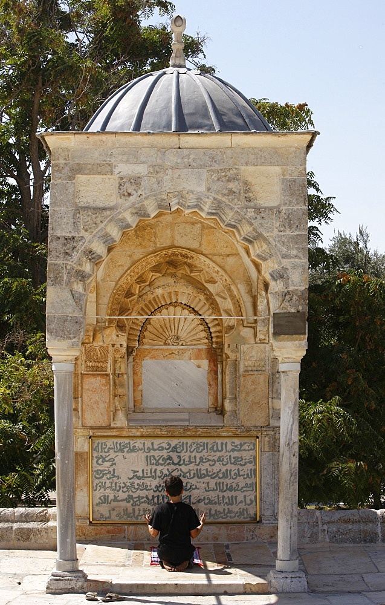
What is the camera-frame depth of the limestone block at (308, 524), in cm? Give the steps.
Edge pixels: (308, 508), (308, 544)
True span parallel to the image plane: about 34.4 cm
Span in pixels = 544 - 508 = 36 px
Focal length: about 730 px
Distance = focal length * true span / span in pixels = 730 * 34.4 / 36 = 697.6 cm
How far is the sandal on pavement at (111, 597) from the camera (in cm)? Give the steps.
Edge pixels: (100, 599), (124, 597)
True span parallel to the image plane: about 18.4 cm
Span in pixels = sqrt((124 - 100)^2 + (599 - 597)^2) = 24 px
Distance = focal length * true span / span in pixels = 730 * 18.4 / 24 = 559.7 cm
